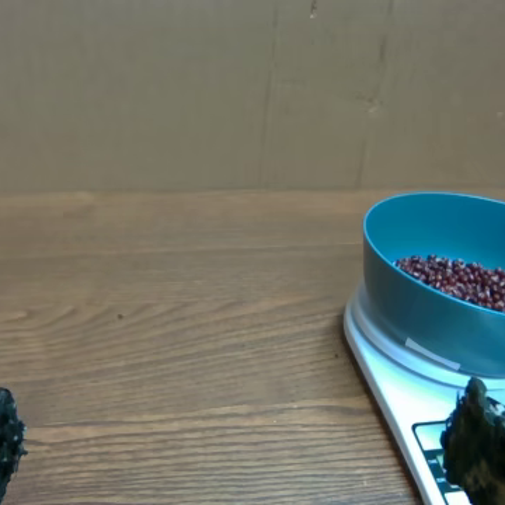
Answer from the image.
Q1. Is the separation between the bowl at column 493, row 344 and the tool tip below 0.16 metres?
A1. No

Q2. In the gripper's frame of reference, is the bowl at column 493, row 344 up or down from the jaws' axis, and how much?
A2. 0.087 metres down

